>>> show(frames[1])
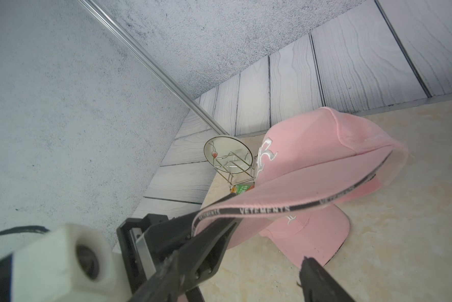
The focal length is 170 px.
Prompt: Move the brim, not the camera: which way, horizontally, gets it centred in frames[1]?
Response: left

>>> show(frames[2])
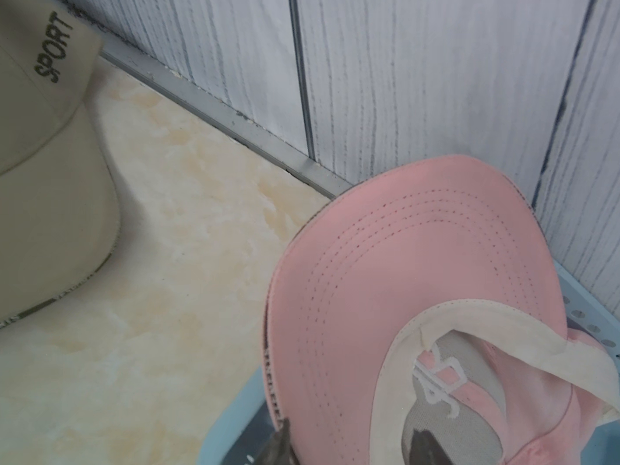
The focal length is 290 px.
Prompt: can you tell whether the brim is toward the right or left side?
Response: right

